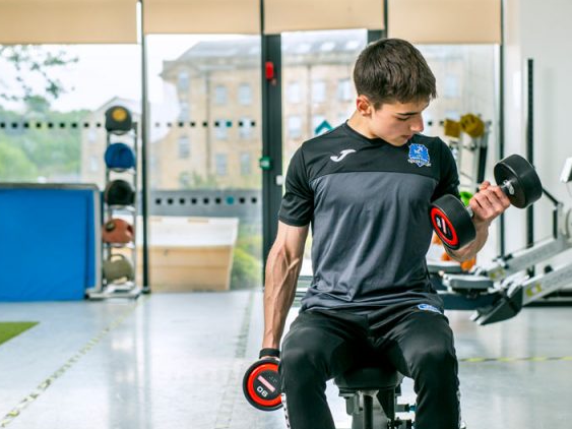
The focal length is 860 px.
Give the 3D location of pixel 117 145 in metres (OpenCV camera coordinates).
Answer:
(-1.35, -0.55, 6.97)

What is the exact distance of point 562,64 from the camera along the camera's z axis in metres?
6.47

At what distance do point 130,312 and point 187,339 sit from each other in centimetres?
129

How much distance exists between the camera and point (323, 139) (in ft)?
7.28

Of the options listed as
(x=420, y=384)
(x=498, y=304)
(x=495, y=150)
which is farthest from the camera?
(x=495, y=150)

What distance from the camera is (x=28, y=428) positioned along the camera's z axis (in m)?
3.34

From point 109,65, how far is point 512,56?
344 centimetres

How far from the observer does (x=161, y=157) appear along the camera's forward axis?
7.66 metres

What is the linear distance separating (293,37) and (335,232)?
5.58m

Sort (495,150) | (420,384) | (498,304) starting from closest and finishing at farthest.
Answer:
(420,384)
(498,304)
(495,150)

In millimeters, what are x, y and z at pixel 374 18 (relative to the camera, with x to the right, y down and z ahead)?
(751, -1662, 7242)

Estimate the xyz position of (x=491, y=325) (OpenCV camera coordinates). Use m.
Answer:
(1.33, 0.72, 5.51)

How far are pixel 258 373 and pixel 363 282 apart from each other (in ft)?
1.10

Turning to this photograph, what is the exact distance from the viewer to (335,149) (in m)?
2.19

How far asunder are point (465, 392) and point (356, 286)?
185 centimetres

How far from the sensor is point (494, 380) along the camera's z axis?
394 cm

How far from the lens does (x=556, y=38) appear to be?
647 cm

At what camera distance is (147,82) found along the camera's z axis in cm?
756

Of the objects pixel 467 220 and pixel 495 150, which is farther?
pixel 495 150

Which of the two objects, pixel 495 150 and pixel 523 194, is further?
pixel 495 150

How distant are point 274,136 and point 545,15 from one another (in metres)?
2.48

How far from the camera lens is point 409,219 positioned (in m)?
2.10

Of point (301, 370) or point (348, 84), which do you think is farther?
point (348, 84)
